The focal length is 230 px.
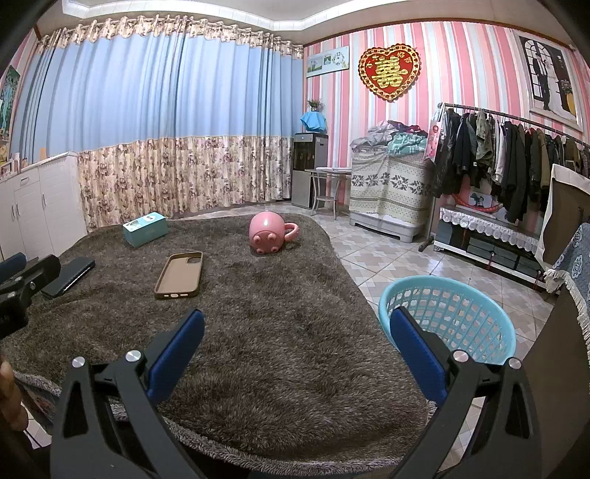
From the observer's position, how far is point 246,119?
251.1cm

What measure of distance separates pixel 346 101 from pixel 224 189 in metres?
1.937

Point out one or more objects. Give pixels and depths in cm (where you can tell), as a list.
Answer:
- teal box (145, 228): 46.2 cm
- tan phone case (180, 275): 35.9 cm
- light blue plastic basket (448, 317): 37.1 cm
- water dispenser (309, 166)
- small table (332, 175): 268.1 cm
- black case (70, 275)

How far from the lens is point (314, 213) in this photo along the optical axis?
2.724 meters

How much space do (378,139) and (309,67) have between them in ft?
6.366

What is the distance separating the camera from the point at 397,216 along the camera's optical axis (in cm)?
194.0

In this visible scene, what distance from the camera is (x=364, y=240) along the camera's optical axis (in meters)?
1.948

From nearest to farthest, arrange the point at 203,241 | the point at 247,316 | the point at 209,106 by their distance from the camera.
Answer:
1. the point at 247,316
2. the point at 203,241
3. the point at 209,106

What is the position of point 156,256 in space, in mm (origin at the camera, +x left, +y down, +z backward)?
(298, 31, -420)

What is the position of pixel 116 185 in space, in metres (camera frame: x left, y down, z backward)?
(1.867, -0.595, -1.760)

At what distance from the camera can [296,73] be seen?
8.837 feet

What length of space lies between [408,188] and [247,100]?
7.119ft

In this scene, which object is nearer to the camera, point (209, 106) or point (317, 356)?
point (317, 356)

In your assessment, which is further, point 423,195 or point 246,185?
point 246,185

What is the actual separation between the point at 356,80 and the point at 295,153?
4.317 ft

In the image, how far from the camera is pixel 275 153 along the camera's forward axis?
9.584 ft

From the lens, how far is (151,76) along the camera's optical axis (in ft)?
5.115

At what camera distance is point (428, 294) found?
1.251 feet
